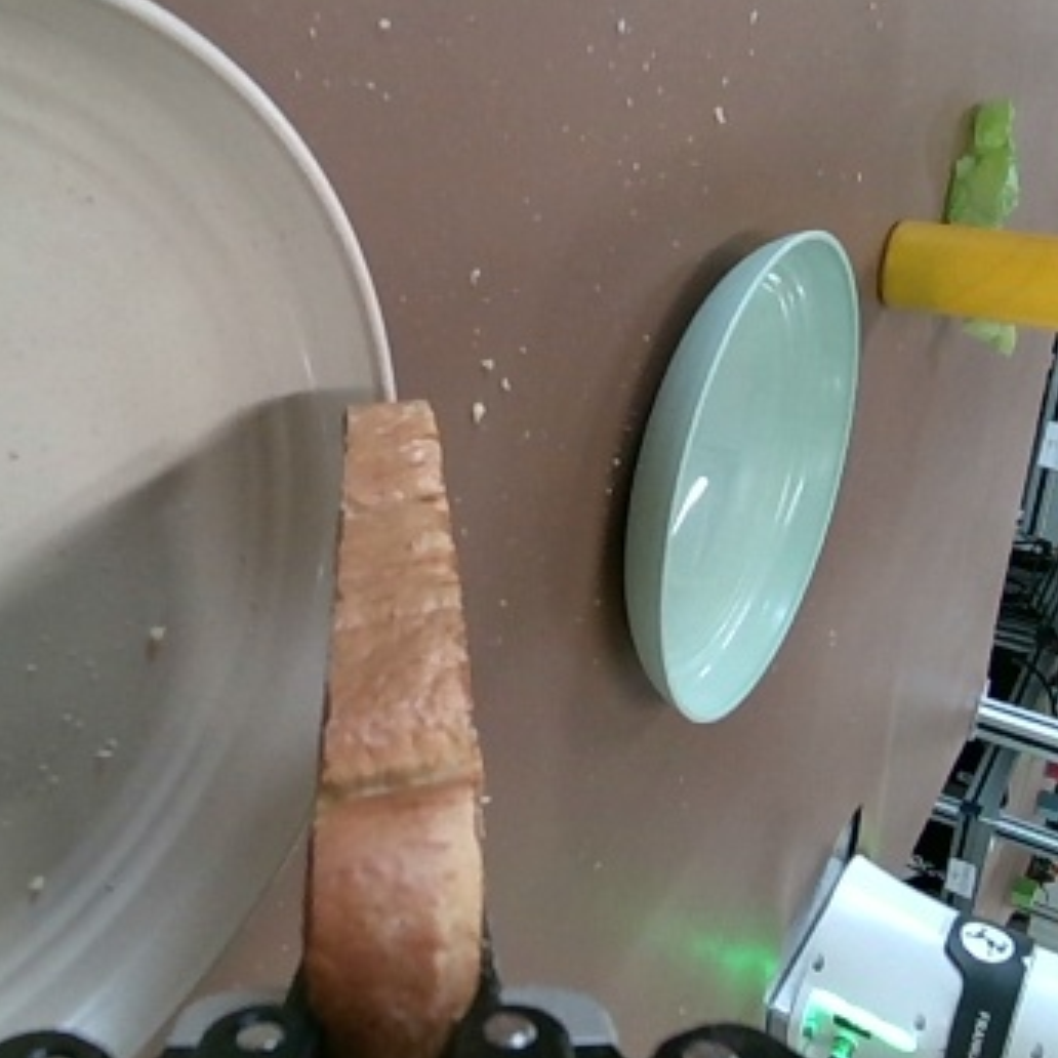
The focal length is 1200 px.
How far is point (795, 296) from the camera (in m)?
0.487
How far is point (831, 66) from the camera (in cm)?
50.5
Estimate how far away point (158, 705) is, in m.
0.241
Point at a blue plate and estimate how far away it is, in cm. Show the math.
Location: (748, 432)
Endpoints: (680, 707), (797, 236)
Apparent span = √((797 − 680)² + (707 − 236)²) = 485 px
True span ≈ 19.1 cm
Depth = focal length × true span ÷ apparent span = 1200 × 19.1 ÷ 485 = 47.3 cm
